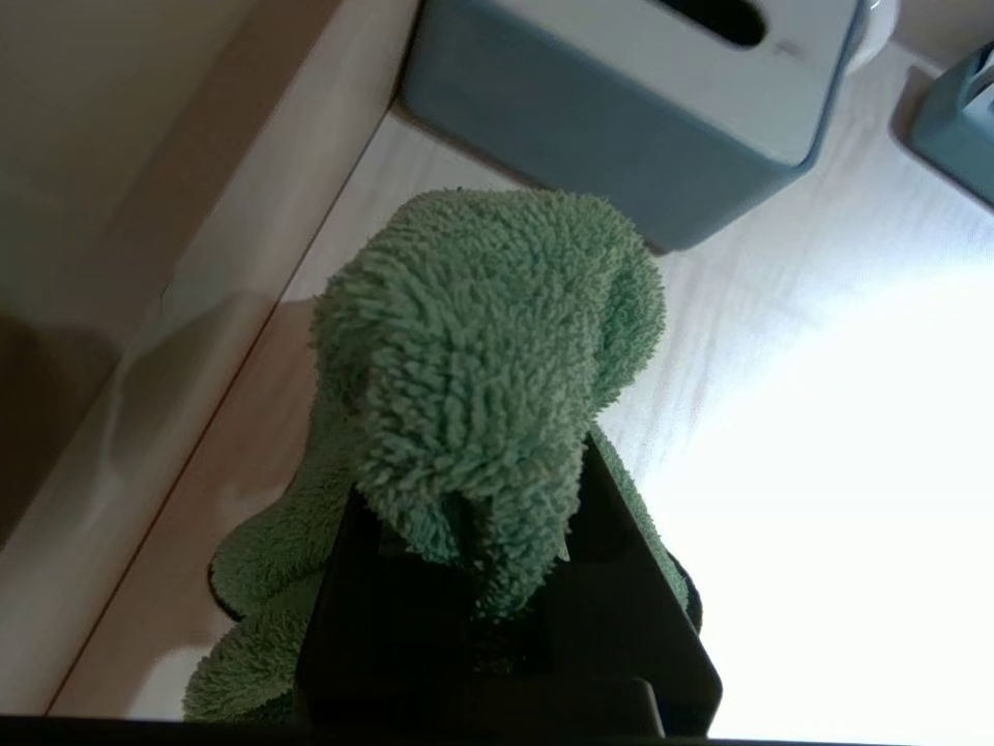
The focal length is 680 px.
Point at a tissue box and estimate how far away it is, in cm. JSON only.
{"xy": [642, 102], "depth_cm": 25.2}
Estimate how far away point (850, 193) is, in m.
0.377
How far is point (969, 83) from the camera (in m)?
0.362
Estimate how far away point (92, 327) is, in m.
0.130
